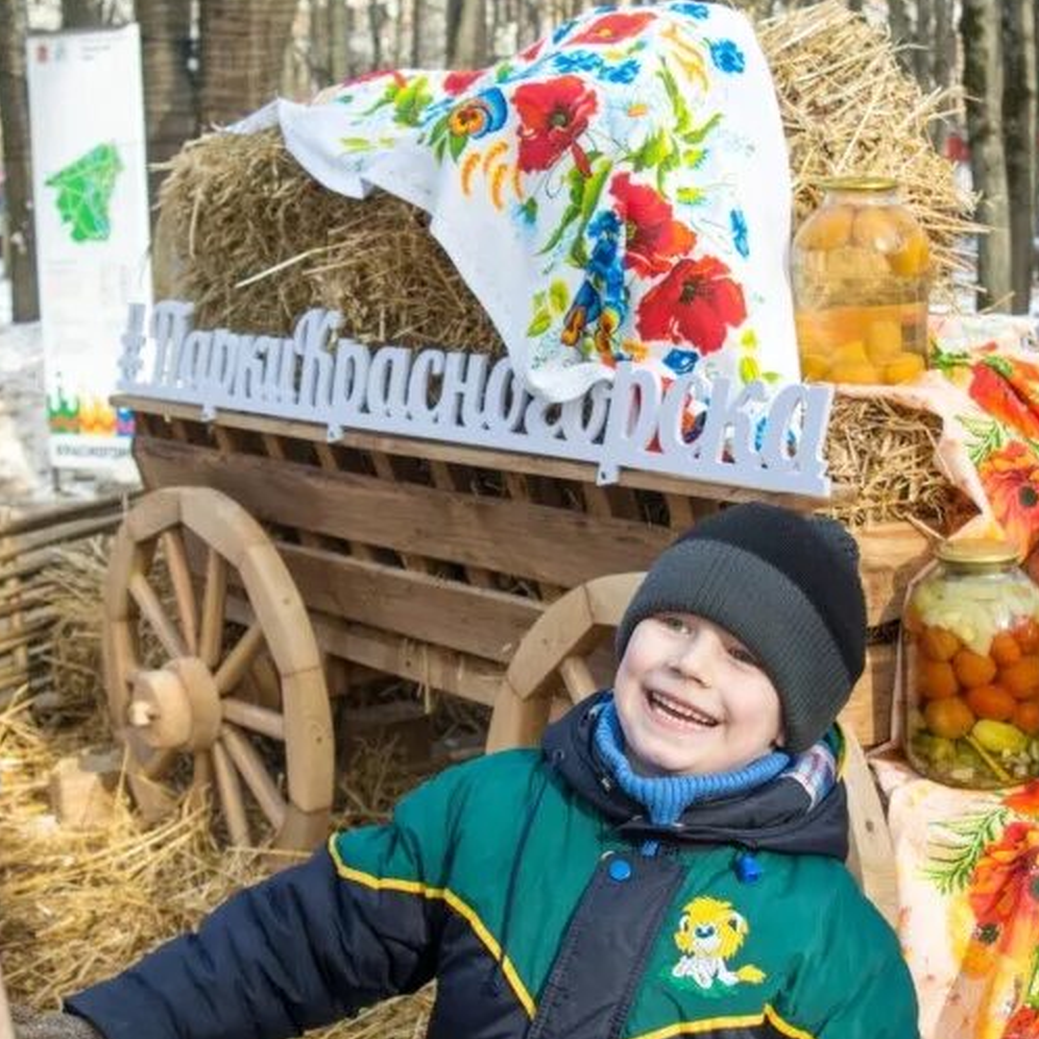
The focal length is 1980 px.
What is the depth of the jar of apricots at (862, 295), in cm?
348.8
